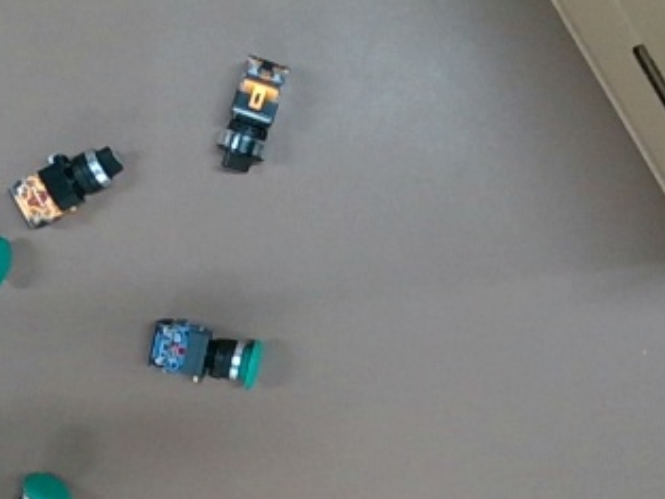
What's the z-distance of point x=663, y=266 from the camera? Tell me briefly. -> About 62.7 centimeters.
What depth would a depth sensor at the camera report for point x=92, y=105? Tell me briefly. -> Approximately 59.2 centimeters.
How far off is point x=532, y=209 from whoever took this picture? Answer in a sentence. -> I'd estimate 61.8 centimeters.
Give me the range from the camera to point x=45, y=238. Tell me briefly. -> 59.9 centimeters, roughly.
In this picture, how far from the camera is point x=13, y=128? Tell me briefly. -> Around 59.1 centimeters.
